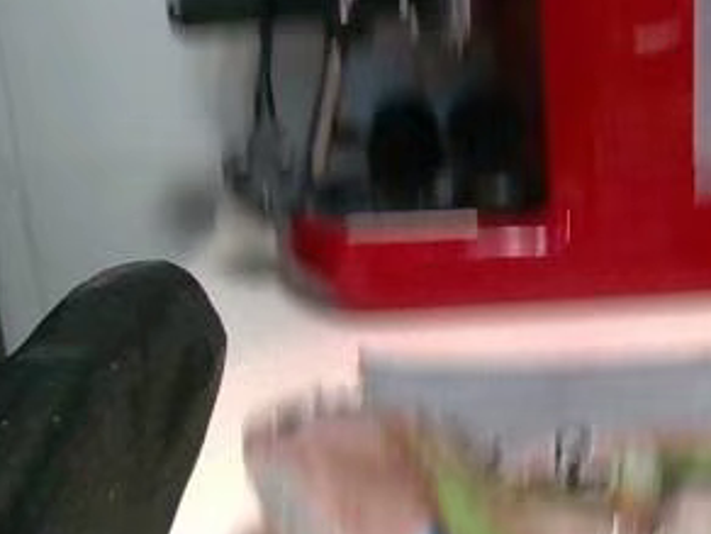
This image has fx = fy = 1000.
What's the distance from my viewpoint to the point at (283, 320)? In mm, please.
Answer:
493 millimeters.
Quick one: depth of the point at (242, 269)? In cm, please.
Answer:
58.5 centimeters.
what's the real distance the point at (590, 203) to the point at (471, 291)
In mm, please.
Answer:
70 millimeters.
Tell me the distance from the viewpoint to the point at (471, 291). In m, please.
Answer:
0.468 meters.
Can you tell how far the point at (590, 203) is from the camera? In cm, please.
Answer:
45.6 centimeters.
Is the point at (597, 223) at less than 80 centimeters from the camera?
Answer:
Yes.
